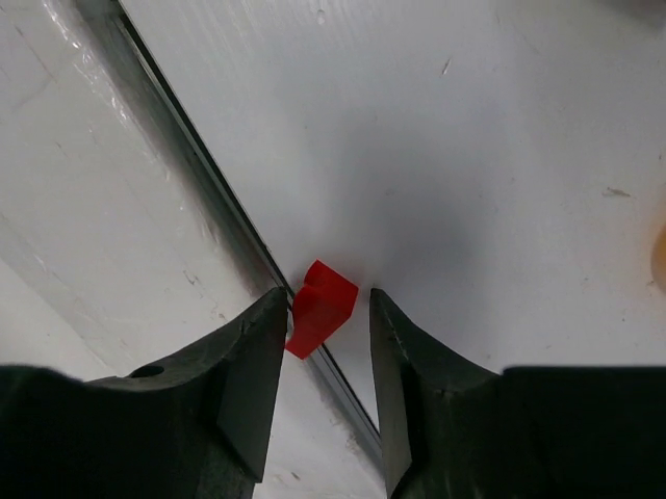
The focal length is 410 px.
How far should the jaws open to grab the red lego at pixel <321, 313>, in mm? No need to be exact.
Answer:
19 millimeters.
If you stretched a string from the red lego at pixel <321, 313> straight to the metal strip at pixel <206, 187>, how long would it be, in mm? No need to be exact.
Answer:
59 millimeters.
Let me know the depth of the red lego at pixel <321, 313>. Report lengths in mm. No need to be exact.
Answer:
143 millimeters.
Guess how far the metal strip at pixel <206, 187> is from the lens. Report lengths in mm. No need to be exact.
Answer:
140 millimeters.
